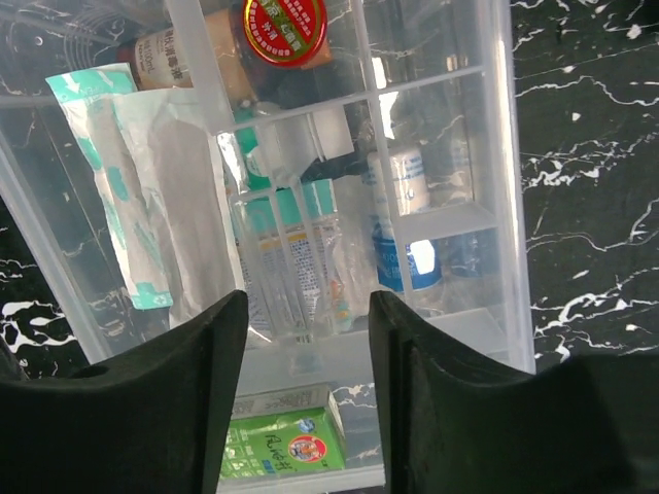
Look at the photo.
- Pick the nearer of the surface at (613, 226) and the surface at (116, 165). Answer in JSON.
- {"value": "surface at (116, 165)"}
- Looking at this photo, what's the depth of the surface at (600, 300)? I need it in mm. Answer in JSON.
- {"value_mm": 272}
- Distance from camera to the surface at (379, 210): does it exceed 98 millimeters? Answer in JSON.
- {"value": true}
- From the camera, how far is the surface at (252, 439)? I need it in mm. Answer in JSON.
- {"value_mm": 159}
